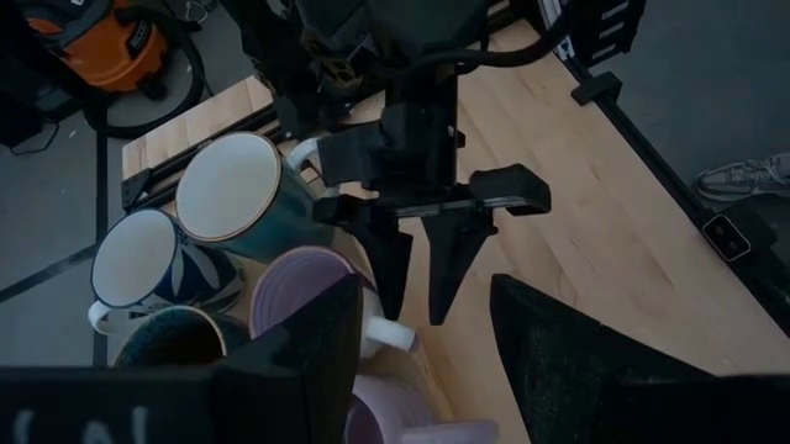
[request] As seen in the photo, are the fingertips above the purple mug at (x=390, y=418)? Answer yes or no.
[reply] yes
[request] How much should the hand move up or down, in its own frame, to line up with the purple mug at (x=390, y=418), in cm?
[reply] 12.8 down
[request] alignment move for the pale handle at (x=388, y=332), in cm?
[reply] 1.7 left and 10.9 down
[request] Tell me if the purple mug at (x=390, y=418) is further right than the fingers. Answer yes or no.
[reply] no
